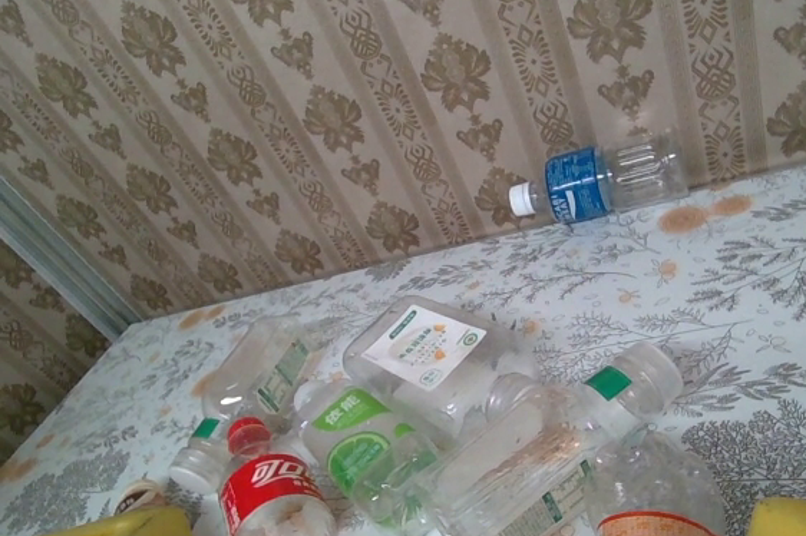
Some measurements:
**What direction should the gripper shift laterally to get farther from the blue-labelled bottle?**
left

**Moving 0.19 meters along the pointing direction, do the gripper's fingertips overshoot the blue-labelled bottle? Reply YES or NO.**
NO

